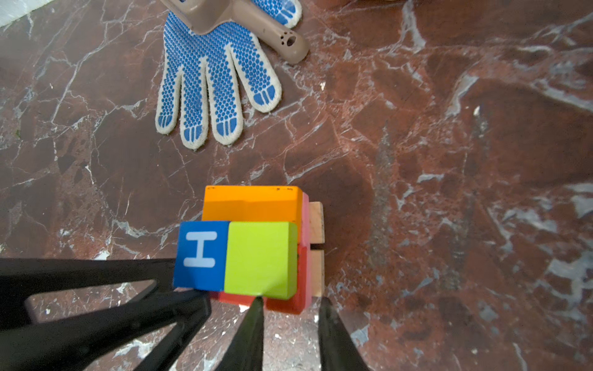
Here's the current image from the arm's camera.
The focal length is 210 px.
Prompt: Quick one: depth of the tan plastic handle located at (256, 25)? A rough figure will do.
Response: 0.18 m

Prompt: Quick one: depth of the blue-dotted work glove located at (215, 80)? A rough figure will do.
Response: 0.19 m

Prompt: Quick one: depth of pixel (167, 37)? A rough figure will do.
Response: 0.22 m

